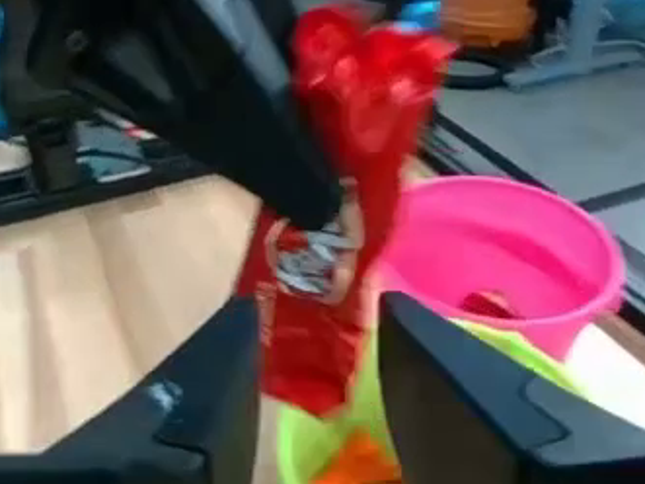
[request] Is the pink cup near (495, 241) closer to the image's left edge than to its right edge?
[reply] no
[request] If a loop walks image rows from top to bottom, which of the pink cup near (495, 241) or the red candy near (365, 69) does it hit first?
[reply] the red candy
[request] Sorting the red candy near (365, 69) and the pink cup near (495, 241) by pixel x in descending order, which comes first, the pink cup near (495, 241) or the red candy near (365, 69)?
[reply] the pink cup
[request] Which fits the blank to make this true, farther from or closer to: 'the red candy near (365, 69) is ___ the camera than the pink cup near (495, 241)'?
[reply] closer to
